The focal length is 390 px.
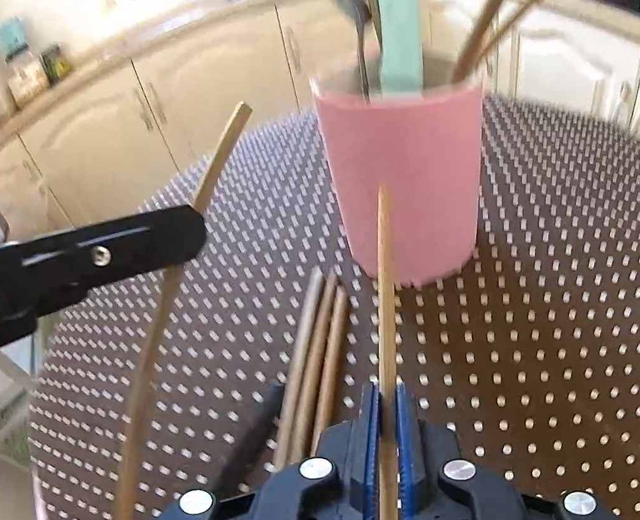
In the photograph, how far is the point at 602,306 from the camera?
0.173 metres

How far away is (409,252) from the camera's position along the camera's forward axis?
203 millimetres

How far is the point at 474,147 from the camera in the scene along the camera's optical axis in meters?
0.168

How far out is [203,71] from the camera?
3.343 feet

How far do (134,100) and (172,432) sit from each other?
1109mm

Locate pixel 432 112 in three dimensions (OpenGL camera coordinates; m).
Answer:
(0.044, 0.061, -0.146)

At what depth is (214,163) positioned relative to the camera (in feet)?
0.451

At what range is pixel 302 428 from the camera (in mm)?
166

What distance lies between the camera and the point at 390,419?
0.106m

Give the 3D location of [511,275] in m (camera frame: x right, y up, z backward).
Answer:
(0.109, -0.007, -0.203)

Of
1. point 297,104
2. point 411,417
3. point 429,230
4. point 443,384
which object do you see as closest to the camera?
point 411,417

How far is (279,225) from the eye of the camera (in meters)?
0.282

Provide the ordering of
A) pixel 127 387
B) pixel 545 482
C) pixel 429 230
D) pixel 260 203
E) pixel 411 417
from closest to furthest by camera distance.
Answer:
pixel 411 417, pixel 545 482, pixel 429 230, pixel 127 387, pixel 260 203

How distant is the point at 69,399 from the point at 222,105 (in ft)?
3.495

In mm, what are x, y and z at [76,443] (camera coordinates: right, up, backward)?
(-162, -108, -192)

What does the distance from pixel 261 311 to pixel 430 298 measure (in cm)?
9.9

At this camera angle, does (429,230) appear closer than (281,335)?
Yes

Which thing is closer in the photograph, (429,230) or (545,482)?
(545,482)

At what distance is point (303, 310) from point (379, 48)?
0.511 feet

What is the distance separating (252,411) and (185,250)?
101 mm

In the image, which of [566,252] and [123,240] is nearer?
[123,240]

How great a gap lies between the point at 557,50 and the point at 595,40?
11.4 cm

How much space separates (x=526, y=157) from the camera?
27.9cm
